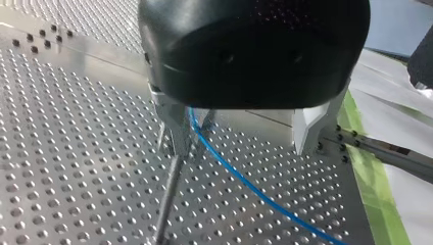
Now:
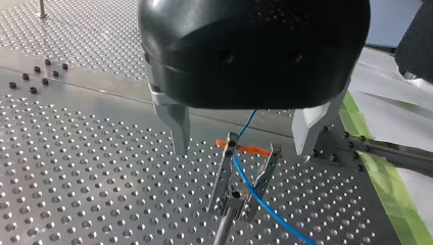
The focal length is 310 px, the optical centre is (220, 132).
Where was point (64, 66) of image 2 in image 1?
[69, 33]
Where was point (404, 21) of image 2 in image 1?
[422, 32]
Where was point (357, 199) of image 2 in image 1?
[335, 186]
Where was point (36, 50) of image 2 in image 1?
[45, 16]
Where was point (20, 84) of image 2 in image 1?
[24, 42]
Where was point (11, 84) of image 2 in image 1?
[15, 41]
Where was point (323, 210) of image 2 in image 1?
[296, 190]
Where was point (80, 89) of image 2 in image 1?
[79, 54]
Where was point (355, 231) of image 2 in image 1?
[326, 213]
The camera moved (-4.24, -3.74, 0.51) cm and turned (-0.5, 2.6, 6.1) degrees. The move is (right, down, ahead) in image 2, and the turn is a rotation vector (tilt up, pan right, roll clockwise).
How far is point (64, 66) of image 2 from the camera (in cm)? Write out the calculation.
Match in image 1: (69, 33)
Lens distortion: small
Corrected for the turn = (69, 33) rotated by (0.5, -2.6, -6.1) degrees = (41, 45)
Disparity in x = 41 − 64 = -23 px
Pixels from centre = 41 − 220 = -179 px
Depth = (focal length × move right − pixels from centre × move ahead) / disparity = (310 × (-4.24) − (-179) × 0.51) / (-23) = (-1314.4 − (-91.29)) / (-23) = -1223.11 / (-23) = 53.2 cm
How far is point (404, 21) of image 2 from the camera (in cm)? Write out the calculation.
Match in image 1: (422, 32)
Lens distortion: small
Corrected for the turn = (422, 32) rotated by (0.5, -2.6, -6.1) degrees = (392, 12)
Disparity in x = 392 − 404 = -12 px
Pixels from centre = 392 − 220 = 172 px
Depth = (focal length × move right − pixels from centre × move ahead) / disparity = (310 × (-4.24) − 172 × 0.51) / (-12) = (-1314.4 − 87.72) / (-12) = -1402.12 / (-12) = 116.8 cm
